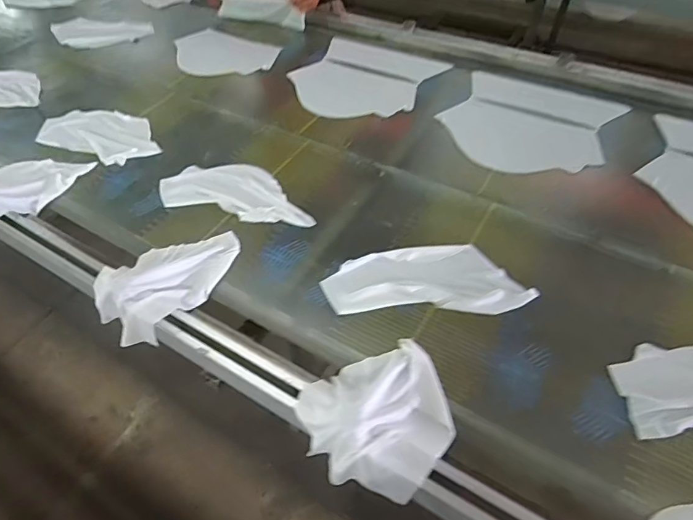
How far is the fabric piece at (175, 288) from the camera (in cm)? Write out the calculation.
Opposite edges: (95, 306), (240, 249)
Physical span ≈ 32.0 cm
Apparent span = √((240 - 95)² + (306 - 249)²) = 156 px
Focal length ≈ 480 px
Depth = focal length × physical span / apparent span = 480 × 32.0 / 156 = 98.5 cm
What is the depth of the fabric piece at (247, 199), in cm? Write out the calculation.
Opposite edges: (159, 195), (316, 221)
Physical span ≈ 37.7 cm
Apparent span = √((316 - 159)² + (221 - 195)²) = 159 px
Depth = focal length × physical span / apparent span = 480 × 37.7 / 159 = 113.8 cm
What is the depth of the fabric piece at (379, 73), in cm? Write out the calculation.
Opposite edges: (288, 77), (451, 65)
Physical span ≈ 49.8 cm
Apparent span = √((451 - 288)² + (77 - 65)²) = 163 px
Depth = focal length × physical span / apparent span = 480 × 49.8 / 163 = 146.7 cm
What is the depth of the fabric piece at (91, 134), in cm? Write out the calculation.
Opposite edges: (44, 122), (162, 151)
Physical span ≈ 33.7 cm
Apparent span = √((162 - 44)² + (151 - 122)²) = 122 px
Depth = focal length × physical span / apparent span = 480 × 33.7 / 122 = 132.6 cm
